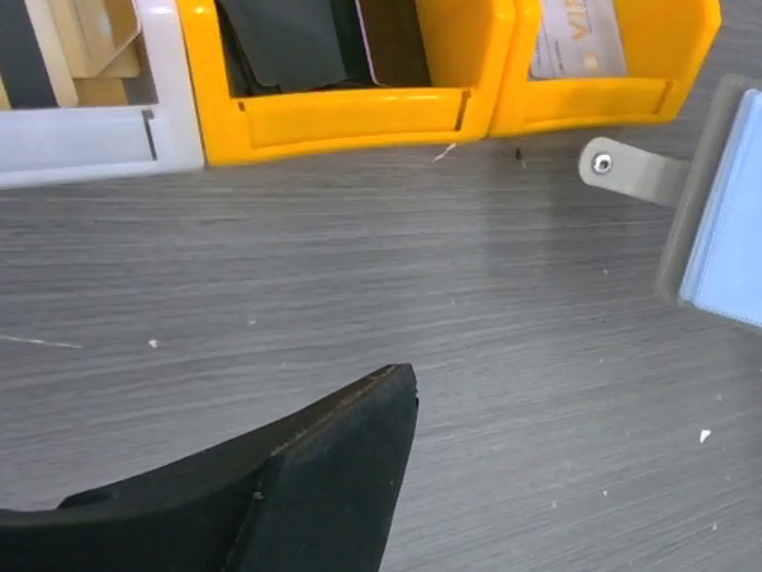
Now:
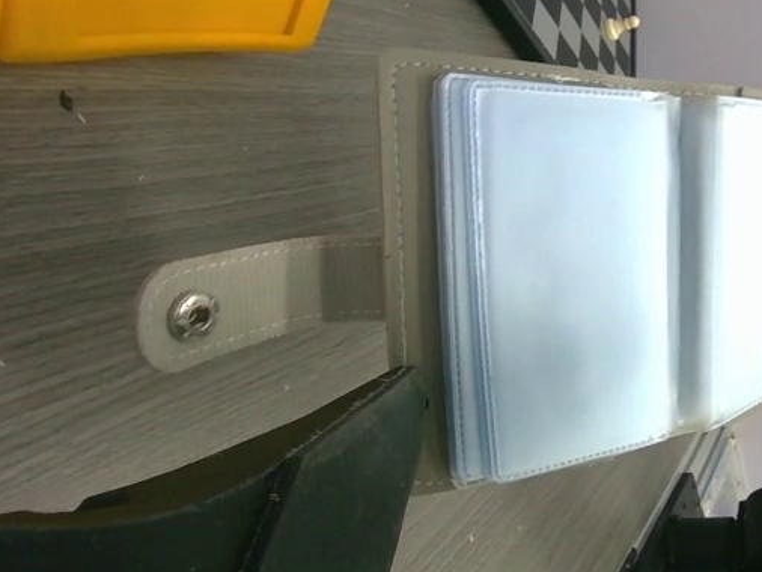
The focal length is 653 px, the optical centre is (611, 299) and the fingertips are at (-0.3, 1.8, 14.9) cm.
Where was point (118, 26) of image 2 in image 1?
[550, 114]
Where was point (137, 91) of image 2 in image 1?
[558, 148]
